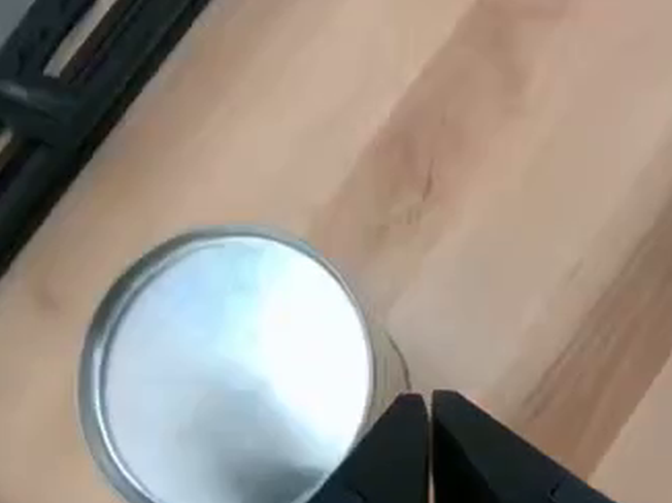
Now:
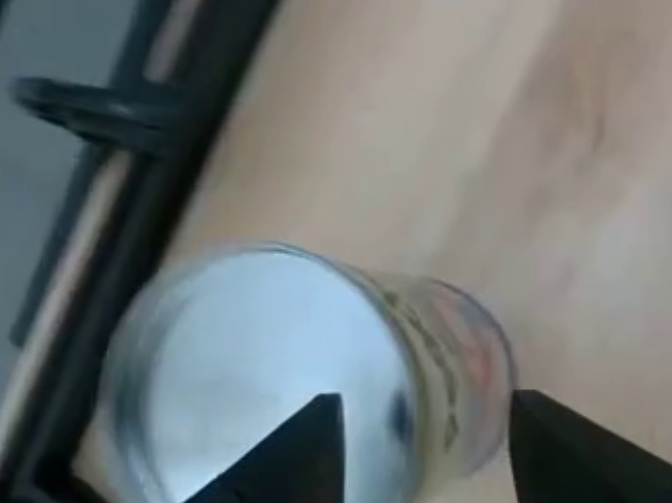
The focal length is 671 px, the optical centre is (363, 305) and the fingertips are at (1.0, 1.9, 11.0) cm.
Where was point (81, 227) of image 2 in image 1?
out of view
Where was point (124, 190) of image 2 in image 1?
[6, 167]
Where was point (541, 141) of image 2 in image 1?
[383, 189]
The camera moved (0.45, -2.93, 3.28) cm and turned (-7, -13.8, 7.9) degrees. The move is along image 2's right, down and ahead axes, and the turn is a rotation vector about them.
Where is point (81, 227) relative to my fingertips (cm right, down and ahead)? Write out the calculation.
In image 1: out of view, so can't triangulate
Estimated depth ≈ 25.5 cm
Right of the camera = (x - centre x) × depth / focal length = (81 - 363) × 25.5 / 671 = -10.7 cm
Down from the camera = (y - centre y) × depth / focal length = (227 - 305) × 25.5 / 671 = -3.0 cm
Offset = (right, down, depth) - fingertips = (-10.7, -3.0, 25.5) - (1.0, 1.9, 11.0) = (-11.7, -4.9, 14.5) cm
Would closing now pinch that exact spot? no
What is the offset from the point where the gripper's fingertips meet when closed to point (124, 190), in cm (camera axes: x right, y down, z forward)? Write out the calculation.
In image 1: (6, 167)
Lens distortion: small
Corrected for the turn = (6, 167) rotated by (7, 13.8, -7.9) degrees = (167, 133)
Parallax in y = 133 - 190 = -57 px
Pixels from centre = 133 - 305 = -172 px
Depth = (focal length × move down - pixels from centre × move ahead) / parallax = (671 × (-2.93) - (-172) × 3.28) / (-57) = (-1966.03 - (-564.16)) / (-57) = -1401.87 / (-57) = 24.6 cm
Right of the camera = (x - centre x) × depth / focal length = (124 - 363) × 24.6 / 671 = -8.8 cm
Down from the camera = (y - centre y) × depth / focal length = (190 - 305) × 24.6 / 671 = -4.2 cm
Offset = (right, down, depth) - fingertips = (-8.8, -4.2, 24.6) - (1.0, 1.9, 11.0) = (-9.8, -6.1, 13.6) cm
Would closing now pinch that exact spot? no
